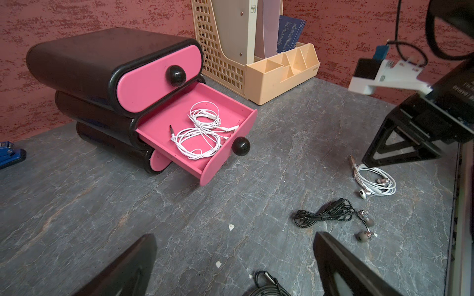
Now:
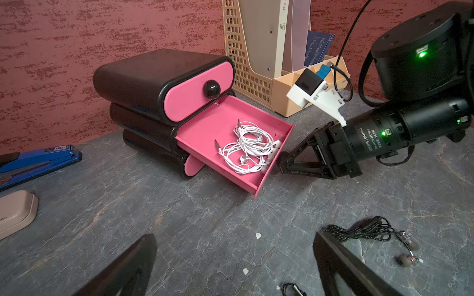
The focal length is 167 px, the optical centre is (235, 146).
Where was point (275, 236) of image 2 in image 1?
[247, 226]
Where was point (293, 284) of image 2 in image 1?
[264, 271]
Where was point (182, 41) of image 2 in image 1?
[143, 20]
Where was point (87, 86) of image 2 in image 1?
[25, 70]
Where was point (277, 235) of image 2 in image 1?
[250, 225]
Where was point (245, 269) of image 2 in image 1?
[218, 262]
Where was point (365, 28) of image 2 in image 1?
[334, 16]
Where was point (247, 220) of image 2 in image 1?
[220, 212]
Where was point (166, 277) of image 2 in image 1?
hidden
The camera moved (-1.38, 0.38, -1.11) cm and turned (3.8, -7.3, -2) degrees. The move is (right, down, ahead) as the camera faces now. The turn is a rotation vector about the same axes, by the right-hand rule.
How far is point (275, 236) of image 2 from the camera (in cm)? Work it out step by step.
Same point in image 1: (247, 226)
Lens distortion: small, but non-square pixels can throw off triangulation
Estimated depth ≈ 25.4 cm
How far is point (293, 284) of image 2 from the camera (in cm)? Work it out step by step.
Same point in image 1: (264, 271)
Lens distortion: small, but non-square pixels can throw off triangulation
Estimated depth ≈ 20.3 cm
